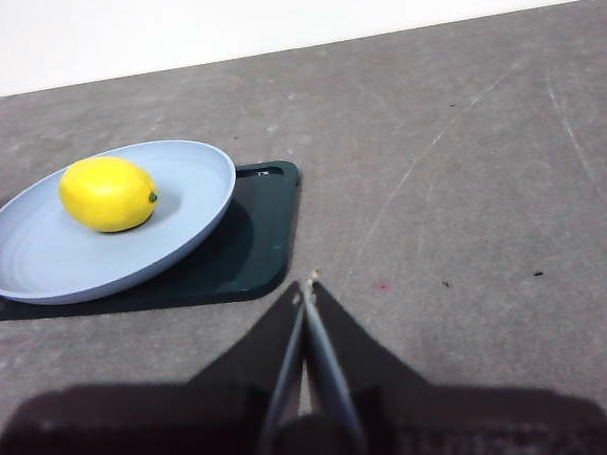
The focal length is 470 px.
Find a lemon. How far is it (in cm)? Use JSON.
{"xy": [109, 193], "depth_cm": 33.9}
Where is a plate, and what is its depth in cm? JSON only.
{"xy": [57, 260], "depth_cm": 35.4}
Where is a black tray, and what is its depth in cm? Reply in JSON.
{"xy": [256, 236], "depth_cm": 34.4}
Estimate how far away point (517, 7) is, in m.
0.698
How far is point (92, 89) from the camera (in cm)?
73.3
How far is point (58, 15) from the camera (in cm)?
71.8
